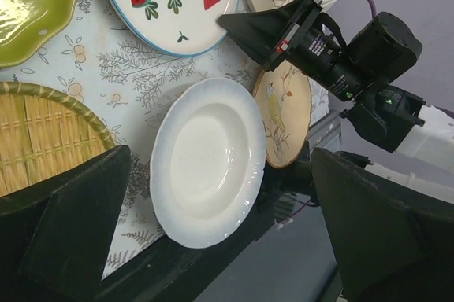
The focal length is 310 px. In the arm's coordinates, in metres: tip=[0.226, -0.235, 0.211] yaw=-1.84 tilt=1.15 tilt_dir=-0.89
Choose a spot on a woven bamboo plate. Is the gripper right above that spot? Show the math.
Woven bamboo plate: at (37, 132)
Spot straight below the gripper: (56, 131)
Offset right in the image ≈ -0.015 m
Offset up in the image ≈ 0.000 m
Image right, in the arm's axes = (cos(yaw), sin(yaw)) = (cos(-1.84), sin(-1.84)) = (-0.266, -0.964)
Image up, in the arm's axes = (-sin(yaw), cos(yaw)) = (0.964, -0.266)
Move = offset right * image right + offset up * image up = -0.015 * (-0.266, -0.964) + 0.000 * (0.964, -0.266) = (0.004, 0.014) m
New position = tip + move = (0.226, -0.235) + (0.004, 0.014) = (0.230, -0.221) m
Distance to move = sqrt(0.004^2 + 0.014^2) = 0.015 m
Lined up (within 0.02 m)? 0.015 < 0.02, so yes
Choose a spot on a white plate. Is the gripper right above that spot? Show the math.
White plate: at (209, 152)
Spot straight below the gripper: (56, 131)
Offset right in the image ≈ 0.197 m
Offset up in the image ≈ -0.042 m
Image right, in the arm's axes = (cos(yaw), sin(yaw)) = (cos(-1.84), sin(-1.84)) = (-0.266, -0.964)
Image up, in the arm's axes = (-sin(yaw), cos(yaw)) = (0.964, -0.266)
Move = offset right * image right + offset up * image up = 0.197 * (-0.266, -0.964) + (-0.042) * (0.964, -0.266) = (-0.093, -0.179) m
New position = tip + move = (0.226, -0.235) + (-0.093, -0.179) = (0.133, -0.414) m
Distance to move = sqrt((-0.093)^2 + (-0.179)^2) = 0.202 m
Lined up (within 0.02 m)? 0.202 >= 0.02, so no
